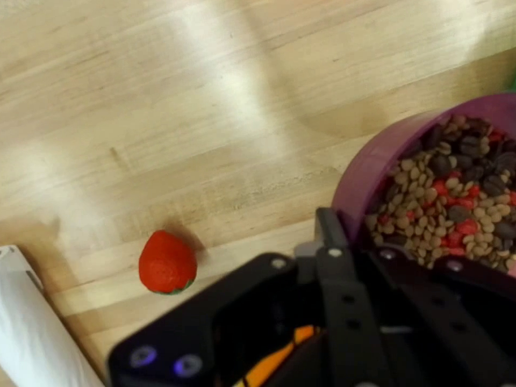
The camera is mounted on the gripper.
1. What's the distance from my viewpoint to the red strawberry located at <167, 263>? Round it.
29 centimetres
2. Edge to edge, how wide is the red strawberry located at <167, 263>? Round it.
4 centimetres
